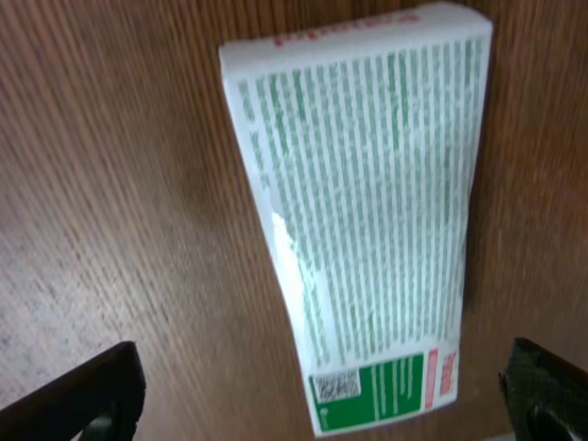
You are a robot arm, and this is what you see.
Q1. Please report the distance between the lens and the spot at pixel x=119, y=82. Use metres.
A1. 0.096 m.

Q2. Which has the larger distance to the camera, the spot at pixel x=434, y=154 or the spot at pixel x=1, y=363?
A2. The spot at pixel x=1, y=363.

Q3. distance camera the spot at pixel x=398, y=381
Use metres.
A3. 0.121 m.

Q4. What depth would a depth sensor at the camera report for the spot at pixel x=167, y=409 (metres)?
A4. 0.158 m.

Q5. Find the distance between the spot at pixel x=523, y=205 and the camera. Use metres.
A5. 0.129 m.

